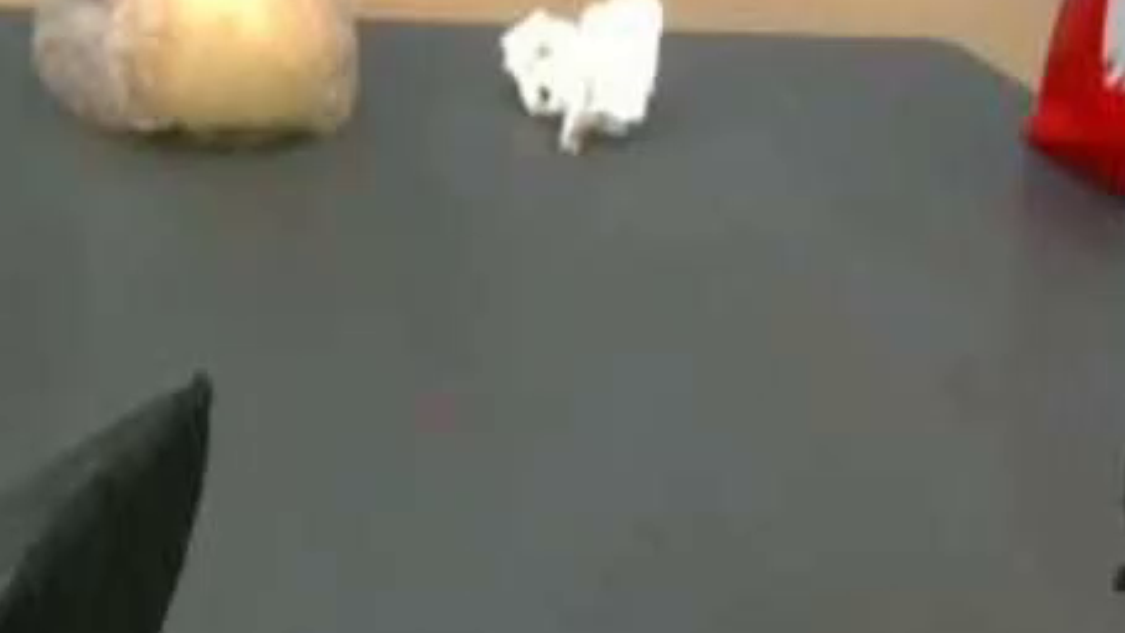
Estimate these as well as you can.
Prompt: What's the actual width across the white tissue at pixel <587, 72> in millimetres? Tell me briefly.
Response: Just about 54 mm.

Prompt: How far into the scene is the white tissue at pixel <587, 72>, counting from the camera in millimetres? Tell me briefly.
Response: Roughly 434 mm.

